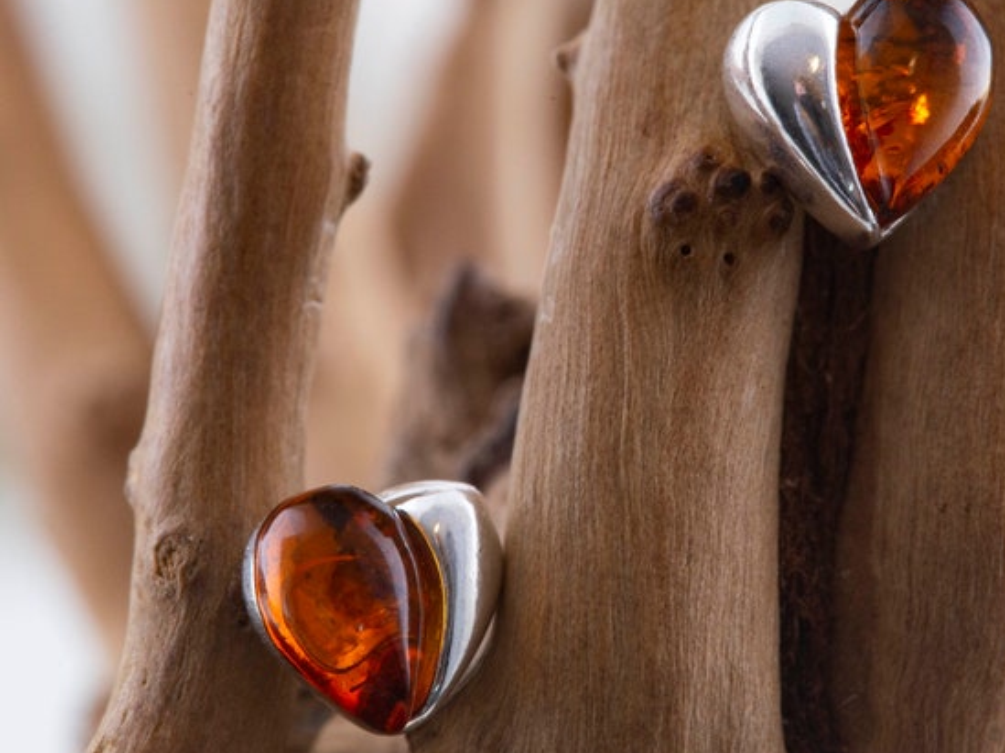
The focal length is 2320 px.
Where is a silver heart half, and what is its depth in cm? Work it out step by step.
Position in the image: (799, 112)
Edges: (760, 8), (850, 244)
Span in pixels = √((850 - 760)² + (244 - 8)²) = 253 px
Physical span ≈ 1.0 cm
Depth = focal length · physical span / span in pixels = 2320 · 1.0 / 253 = 9.2 cm
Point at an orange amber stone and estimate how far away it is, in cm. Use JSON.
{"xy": [910, 88], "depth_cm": 9.3}
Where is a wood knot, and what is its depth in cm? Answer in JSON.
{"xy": [716, 213], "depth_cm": 9.5}
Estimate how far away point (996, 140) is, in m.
0.098
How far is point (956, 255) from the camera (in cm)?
9.8
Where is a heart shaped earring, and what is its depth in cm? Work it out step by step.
Position in the image: (863, 99)
Edges: (745, 138), (991, 54)
Span in pixels = √((991 - 745)² + (138 - 54)²) = 260 px
Physical span ≈ 1.0 cm
Depth = focal length · physical span / span in pixels = 2320 · 1.0 / 260 = 8.9 cm
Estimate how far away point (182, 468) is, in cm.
9.7
